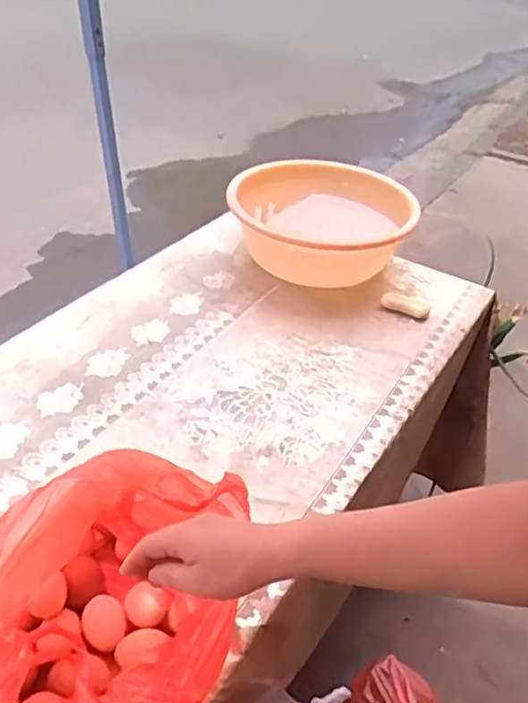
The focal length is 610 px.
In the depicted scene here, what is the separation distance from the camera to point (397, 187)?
1291 mm

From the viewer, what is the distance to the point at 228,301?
117.3 cm

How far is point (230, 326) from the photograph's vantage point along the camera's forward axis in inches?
42.68

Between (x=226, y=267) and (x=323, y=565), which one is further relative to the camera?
(x=226, y=267)

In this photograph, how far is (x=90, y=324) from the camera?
103.4cm

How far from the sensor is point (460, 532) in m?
0.398

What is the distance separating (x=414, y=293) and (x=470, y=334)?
0.140 m

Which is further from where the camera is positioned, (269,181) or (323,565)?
(269,181)

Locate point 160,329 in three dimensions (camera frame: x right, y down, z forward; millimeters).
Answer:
(-179, -38, 1075)

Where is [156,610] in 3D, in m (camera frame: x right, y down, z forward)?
(-0.108, 0.260, 0.605)

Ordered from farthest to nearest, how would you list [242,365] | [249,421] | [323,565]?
[242,365]
[249,421]
[323,565]

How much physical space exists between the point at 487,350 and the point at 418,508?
3.083 feet

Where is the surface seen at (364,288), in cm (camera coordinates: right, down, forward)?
(20.1, -12.6, 123.0)

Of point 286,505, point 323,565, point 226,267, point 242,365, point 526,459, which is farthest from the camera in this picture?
point 526,459

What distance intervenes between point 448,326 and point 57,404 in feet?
2.269

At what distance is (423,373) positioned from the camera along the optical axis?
1018 mm

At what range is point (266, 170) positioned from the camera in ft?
4.476

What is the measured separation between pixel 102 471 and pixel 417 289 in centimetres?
82.8

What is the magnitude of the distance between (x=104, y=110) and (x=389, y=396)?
39.02 inches

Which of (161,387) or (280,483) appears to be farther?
(161,387)

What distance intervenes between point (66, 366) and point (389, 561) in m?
0.720

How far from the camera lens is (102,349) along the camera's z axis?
1.021m

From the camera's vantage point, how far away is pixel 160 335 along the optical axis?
106.0 cm
